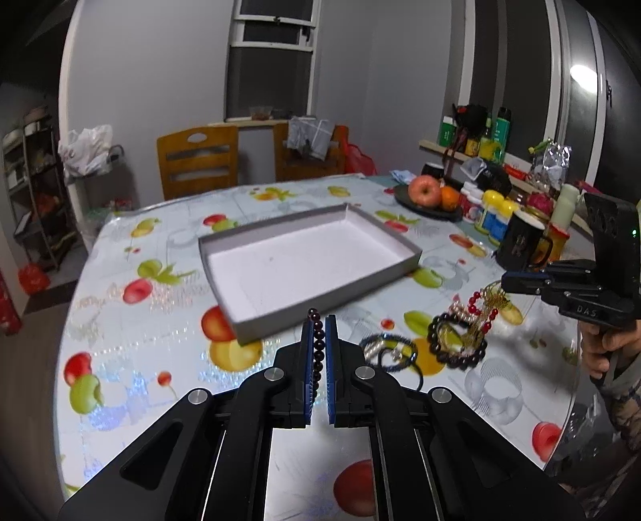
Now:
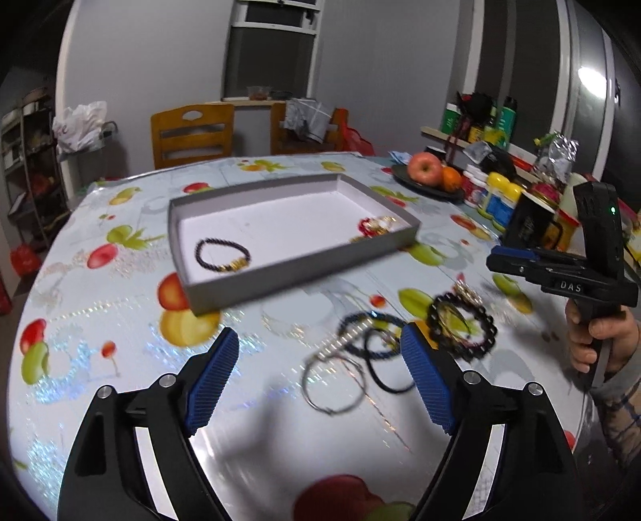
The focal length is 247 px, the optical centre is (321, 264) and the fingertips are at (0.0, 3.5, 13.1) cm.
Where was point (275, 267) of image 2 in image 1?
[306, 301]
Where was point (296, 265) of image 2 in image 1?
[322, 298]
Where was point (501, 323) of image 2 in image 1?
[492, 335]
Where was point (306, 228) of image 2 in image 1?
[323, 260]
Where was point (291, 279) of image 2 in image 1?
[318, 310]
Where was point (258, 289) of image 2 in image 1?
[291, 320]
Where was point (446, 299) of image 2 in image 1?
[444, 319]
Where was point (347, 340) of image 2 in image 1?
[366, 358]
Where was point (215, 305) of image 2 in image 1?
[256, 335]
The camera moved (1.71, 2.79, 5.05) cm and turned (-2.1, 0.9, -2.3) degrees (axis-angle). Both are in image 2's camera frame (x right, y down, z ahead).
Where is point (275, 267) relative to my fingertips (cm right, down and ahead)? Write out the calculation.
In image 1: (306, 301)
Lens distortion: small
Corrected for the turn = (306, 301) rotated by (2.1, -0.9, 2.3) degrees = (301, 291)
Disparity in x = 301 - 275 = 26 px
Pixels from centre = 301 - 321 = -20 px
Depth = (focal length * move right - pixels from centre * move ahead) / disparity = (247 * 1.71 - (-20) * 5.05) / 26 = (422.37 - (-101)) / 26 = 523.37 / 26 = 20.1 cm
Right of the camera = (x - centre x) * depth / focal length = (275 - 321) * 20.1 / 247 = -3.7 cm
Down from the camera = (y - centre y) * depth / focal length = (267 - 264) * 20.1 / 247 = 0.2 cm
From the fingertips = (right, down, depth) - fingertips = (-3.7, 0.2, 20.1) - (0.0, 3.5, 13.1) = (-3.7, -3.3, 7.0) cm
Between the fingers? no
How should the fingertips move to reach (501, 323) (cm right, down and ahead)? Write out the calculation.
In image 1: (492, 335)
Lens distortion: too large to triangulate
Depth: about 22.5 cm
Right of the camera: about 20.9 cm
Down from the camera: about 6.8 cm
From the fingertips = (right, down, depth) - fingertips = (20.9, 6.8, 22.5) - (0.0, 3.5, 13.1) = (20.9, 3.3, 9.4) cm
Between the fingers? no
